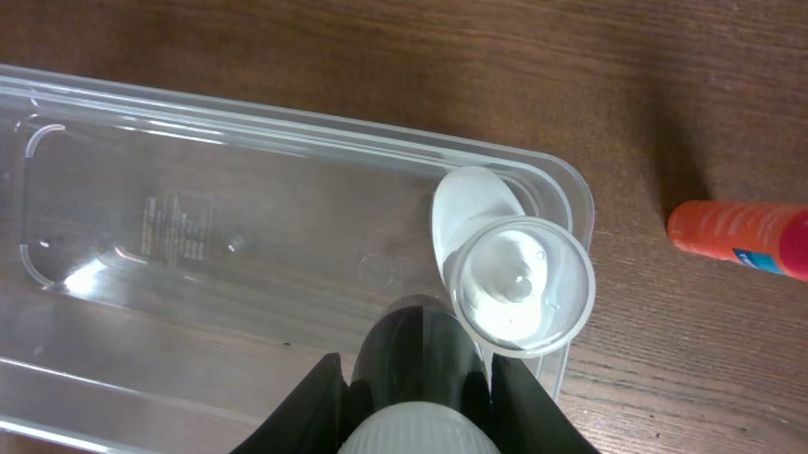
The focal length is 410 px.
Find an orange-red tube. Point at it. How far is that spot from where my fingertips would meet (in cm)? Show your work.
Where the fingertips would meet: at (399, 376), depth: about 9.5 cm
Orange-red tube: at (746, 240), depth: about 16.4 cm
Ahead = object depth - fingertip depth = 16.4 - 9.5 = 6.9 cm
Right of the fingertips: about 14.0 cm
Down from the fingertips: about -2.9 cm
Distance = sqrt(ahead^2 + right^2 + down^2) = sqrt(6.9^2 + 14.0^2 + (-2.9)^2) = 15.9 cm
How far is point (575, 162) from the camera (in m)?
0.220
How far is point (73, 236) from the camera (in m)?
0.253
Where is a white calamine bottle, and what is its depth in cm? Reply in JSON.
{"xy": [523, 280], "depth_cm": 15.0}
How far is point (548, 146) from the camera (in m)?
0.220
